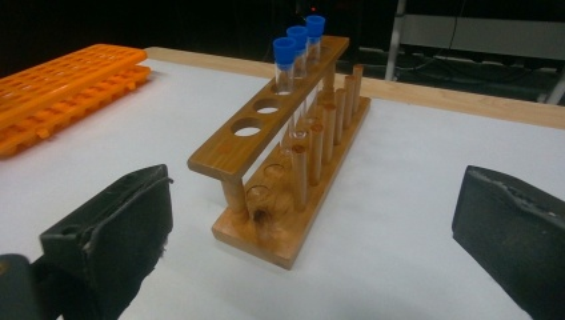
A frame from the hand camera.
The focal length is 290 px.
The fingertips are 11.6 centimeters off the work surface.
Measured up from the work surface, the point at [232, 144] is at 8.5 centimeters.
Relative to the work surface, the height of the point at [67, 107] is 2.1 centimeters.
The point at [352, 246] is 0.0 centimeters above the work surface.
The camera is 19.5 centimeters above the work surface.
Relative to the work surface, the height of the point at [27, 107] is 4.6 centimeters.
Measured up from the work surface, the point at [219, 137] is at 8.5 centimeters.
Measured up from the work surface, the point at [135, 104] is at 0.0 centimeters.
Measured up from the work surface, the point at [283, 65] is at 11.0 centimeters.
